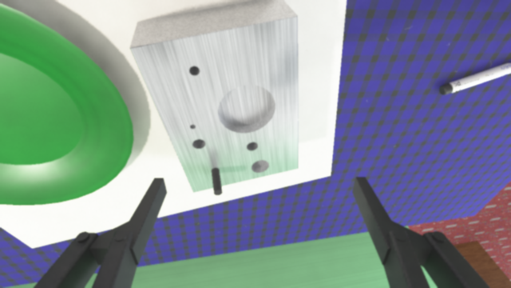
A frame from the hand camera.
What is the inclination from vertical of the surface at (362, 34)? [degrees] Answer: 90°
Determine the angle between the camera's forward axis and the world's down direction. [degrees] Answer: 44°
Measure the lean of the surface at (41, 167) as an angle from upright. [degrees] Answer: 70°
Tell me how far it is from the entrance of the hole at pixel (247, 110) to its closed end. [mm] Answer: 10 mm
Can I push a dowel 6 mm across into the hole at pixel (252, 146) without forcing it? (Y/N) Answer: Y
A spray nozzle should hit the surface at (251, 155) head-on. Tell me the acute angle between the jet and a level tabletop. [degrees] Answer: 90°
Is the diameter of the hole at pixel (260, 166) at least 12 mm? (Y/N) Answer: Y
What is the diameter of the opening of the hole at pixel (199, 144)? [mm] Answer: 11 mm
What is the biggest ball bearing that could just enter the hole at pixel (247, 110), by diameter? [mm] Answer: 46 mm
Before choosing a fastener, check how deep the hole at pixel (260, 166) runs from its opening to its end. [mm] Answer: 8 mm
